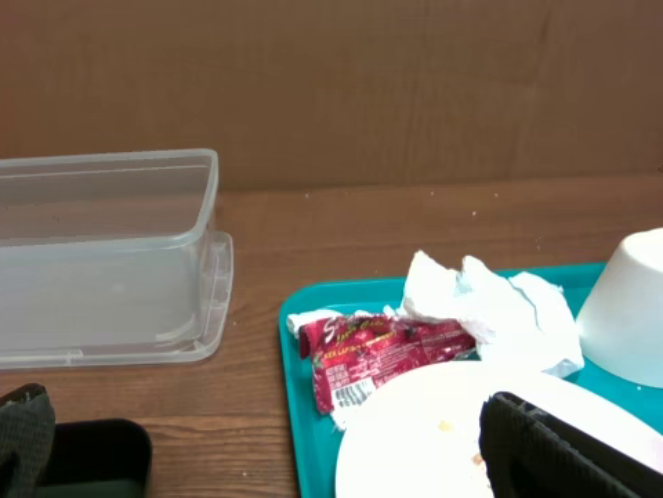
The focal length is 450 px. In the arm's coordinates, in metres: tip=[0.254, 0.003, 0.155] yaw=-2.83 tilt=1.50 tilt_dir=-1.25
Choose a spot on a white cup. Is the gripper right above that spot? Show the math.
White cup: pixel (644, 317)
Where the gripper would land: below the image
Error right in the image ≈ 0.234 m
Error up in the image ≈ 0.158 m
Image right, in the arm's axes = (cos(yaw), sin(yaw)) = (cos(-2.83), sin(-2.83)) = (-0.952, -0.307)
Image up, in the arm's axes = (-sin(yaw), cos(yaw)) = (0.307, -0.952)
Move = error right × image right + error up × image up = 0.234 × (-0.952, -0.307) + 0.158 × (0.307, -0.952) = (-0.174, -0.222) m
Goal = tip + move = (0.254, 0.003) + (-0.174, -0.222) = (0.080, -0.219) m
Length of the move = √((-0.174)² + (-0.222)²) = 0.282 m
Lined up (within 0.02 m)? 0.282 ≥ 0.02, so no
